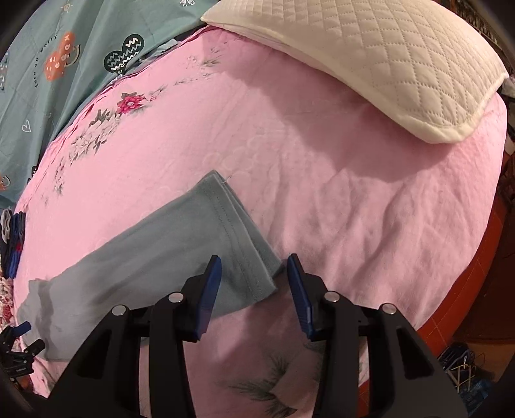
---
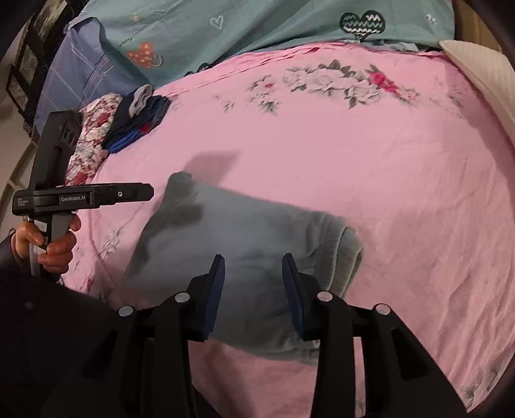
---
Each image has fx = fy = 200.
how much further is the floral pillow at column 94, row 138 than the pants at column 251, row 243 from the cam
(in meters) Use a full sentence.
The depth gap between the pants at column 251, row 243 and the farther floral pillow at column 94, row 138 is 0.365 metres.
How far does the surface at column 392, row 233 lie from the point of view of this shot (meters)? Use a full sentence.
The picture puts the surface at column 392, row 233 at a depth of 0.159 metres.
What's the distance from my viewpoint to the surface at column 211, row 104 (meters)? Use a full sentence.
The range from the camera to the surface at column 211, row 104 is 0.423 metres.
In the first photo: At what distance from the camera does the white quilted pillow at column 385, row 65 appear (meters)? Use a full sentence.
The range from the camera to the white quilted pillow at column 385, row 65 is 0.100 metres.
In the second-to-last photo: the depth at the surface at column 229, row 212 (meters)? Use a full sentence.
The camera sees the surface at column 229, row 212 at a depth of 0.162 metres.
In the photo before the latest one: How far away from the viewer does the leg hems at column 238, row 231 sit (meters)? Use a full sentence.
The leg hems at column 238, row 231 sit 0.150 metres from the camera.
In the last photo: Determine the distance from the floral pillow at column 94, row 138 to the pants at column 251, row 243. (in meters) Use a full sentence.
Measured in 3D, the distance from the floral pillow at column 94, row 138 to the pants at column 251, row 243 is 0.786 metres.
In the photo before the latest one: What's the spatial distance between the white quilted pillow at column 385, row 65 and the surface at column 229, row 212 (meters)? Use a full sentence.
The direct distance between the white quilted pillow at column 385, row 65 and the surface at column 229, row 212 works out to 0.184 metres.
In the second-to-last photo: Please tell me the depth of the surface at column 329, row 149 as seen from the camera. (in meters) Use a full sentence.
The surface at column 329, row 149 sits 0.172 metres from the camera.
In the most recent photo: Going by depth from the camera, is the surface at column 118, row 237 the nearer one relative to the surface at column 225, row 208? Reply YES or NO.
NO
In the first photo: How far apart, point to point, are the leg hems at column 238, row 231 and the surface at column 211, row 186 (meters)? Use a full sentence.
The distance separating the leg hems at column 238, row 231 and the surface at column 211, row 186 is roughly 0.055 metres.
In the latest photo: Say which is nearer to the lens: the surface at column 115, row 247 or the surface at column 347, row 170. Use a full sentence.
Of the surface at column 115, row 247 and the surface at column 347, row 170, the lower depth value goes to the surface at column 347, row 170.
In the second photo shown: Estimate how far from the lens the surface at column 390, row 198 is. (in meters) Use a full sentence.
The camera sees the surface at column 390, row 198 at a depth of 0.177 metres.
